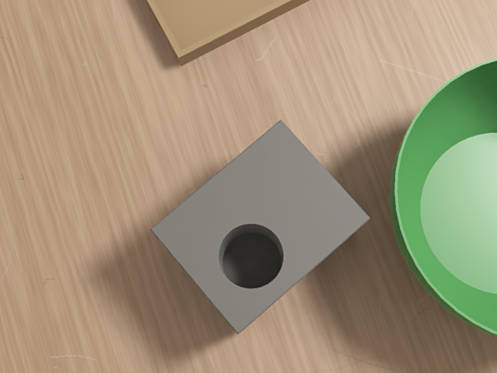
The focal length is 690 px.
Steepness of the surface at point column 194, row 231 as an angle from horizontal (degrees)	0
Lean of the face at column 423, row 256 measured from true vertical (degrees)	44
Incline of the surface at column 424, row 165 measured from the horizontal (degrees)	43
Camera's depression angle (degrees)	79
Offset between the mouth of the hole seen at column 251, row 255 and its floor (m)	0.033
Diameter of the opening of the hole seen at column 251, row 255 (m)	0.030
